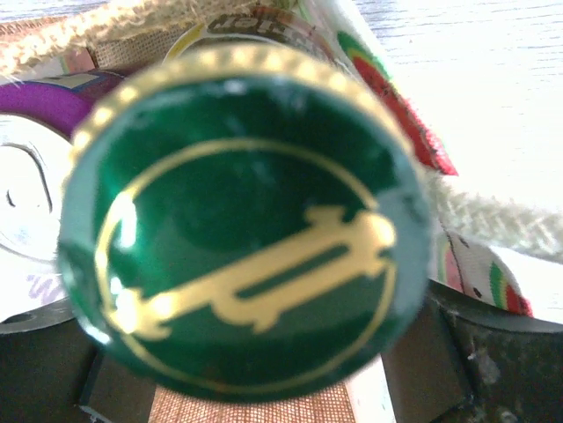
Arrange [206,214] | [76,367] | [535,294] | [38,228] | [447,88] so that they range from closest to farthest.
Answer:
[206,214] < [76,367] < [38,228] < [447,88] < [535,294]

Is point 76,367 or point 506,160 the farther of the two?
point 506,160

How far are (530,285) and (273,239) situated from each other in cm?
24.8

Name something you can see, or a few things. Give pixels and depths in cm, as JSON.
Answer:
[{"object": "purple can", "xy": [25, 176], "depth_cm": 10.0}]

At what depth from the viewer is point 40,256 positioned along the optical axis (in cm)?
11.3

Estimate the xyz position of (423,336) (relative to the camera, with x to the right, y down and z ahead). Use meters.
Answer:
(0.037, 0.031, 0.088)

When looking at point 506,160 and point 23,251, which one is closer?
point 23,251

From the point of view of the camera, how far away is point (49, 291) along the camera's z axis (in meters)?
0.166

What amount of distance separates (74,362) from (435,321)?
82mm

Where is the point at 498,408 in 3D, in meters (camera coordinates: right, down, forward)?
(0.040, 0.035, 0.062)

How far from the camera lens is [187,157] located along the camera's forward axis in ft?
0.170

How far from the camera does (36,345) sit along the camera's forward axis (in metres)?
0.063

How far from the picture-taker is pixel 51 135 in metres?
0.094

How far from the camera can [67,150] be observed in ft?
0.314

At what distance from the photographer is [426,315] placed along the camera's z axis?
3.39 inches

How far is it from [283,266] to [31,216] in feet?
0.305

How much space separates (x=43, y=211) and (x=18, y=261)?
0.081ft

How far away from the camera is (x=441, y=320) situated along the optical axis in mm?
79
